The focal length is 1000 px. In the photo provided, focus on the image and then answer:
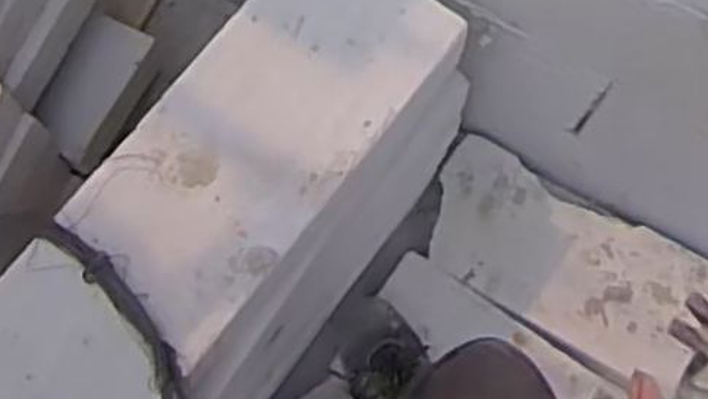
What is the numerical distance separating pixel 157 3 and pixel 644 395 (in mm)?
1352

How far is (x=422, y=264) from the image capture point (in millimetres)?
1518

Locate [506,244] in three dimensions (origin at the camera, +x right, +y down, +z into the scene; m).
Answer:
(0.223, 0.064, 1.491)

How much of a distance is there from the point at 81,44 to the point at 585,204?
0.786m

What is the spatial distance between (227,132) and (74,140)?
45.3 cm

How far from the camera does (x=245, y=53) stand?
3.400 feet

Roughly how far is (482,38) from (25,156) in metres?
0.589

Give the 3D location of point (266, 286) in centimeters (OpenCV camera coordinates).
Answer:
(-8.7, 8.5, 98.1)

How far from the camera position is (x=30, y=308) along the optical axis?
972 mm

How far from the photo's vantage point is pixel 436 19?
1037mm

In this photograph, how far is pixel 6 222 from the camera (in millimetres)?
1237

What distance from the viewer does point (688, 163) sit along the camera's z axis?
128.9 centimetres

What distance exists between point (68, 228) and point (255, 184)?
191 mm

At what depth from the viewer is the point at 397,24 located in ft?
3.429

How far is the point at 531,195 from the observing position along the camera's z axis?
1516 mm

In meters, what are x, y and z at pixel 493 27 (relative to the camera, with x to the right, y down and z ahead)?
(0.170, -0.212, 1.224)

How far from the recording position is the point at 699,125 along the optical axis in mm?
1170

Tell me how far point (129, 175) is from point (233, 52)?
0.554 ft
